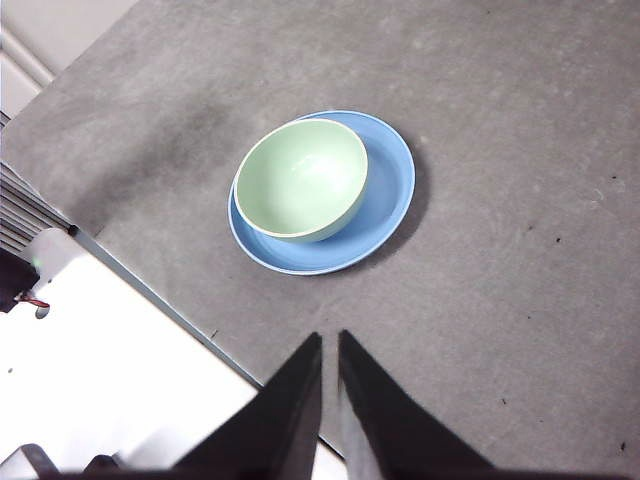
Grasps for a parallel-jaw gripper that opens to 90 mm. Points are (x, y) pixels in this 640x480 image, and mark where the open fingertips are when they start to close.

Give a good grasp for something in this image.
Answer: [[308, 188], [374, 151]]

